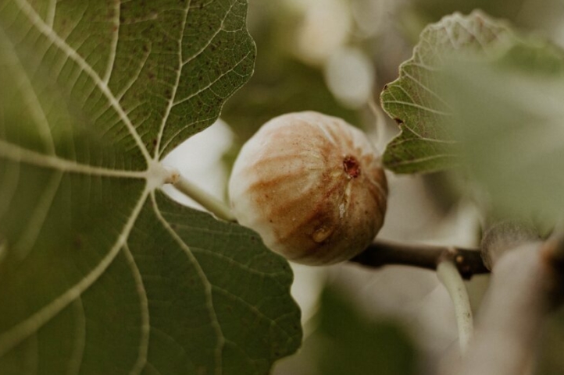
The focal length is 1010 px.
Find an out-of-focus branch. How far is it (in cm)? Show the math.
Position in the image: (422, 257)
Edge pixels: (353, 257), (484, 265)
Size in the image = sqrt((484 - 353)^2 + (265 - 257)^2) = 131 px
Actual size ≈ 4.0 cm
Depth = focal length * actual size / size in the image = 1010 * 4.0 / 131 = 30.8 cm
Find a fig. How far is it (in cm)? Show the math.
Position in the image: (310, 188)
Edge pixels: (244, 144), (377, 231)
Size in the image = sqrt((377 - 244)^2 + (231 - 144)^2) = 159 px
Actual size ≈ 4.5 cm
Depth = focal length * actual size / size in the image = 1010 * 4.5 / 159 = 28.6 cm
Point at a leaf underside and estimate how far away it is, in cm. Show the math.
Position in the image: (423, 90)
Edge pixels: (398, 171), (476, 11)
Size in the image = sqrt((476 - 398)^2 + (171 - 11)^2) = 178 px
Actual size ≈ 5.0 cm
Depth = focal length * actual size / size in the image = 1010 * 5.0 / 178 = 28.4 cm
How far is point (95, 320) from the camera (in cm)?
26.9
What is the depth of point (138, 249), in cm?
27.5
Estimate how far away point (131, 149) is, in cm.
28.0
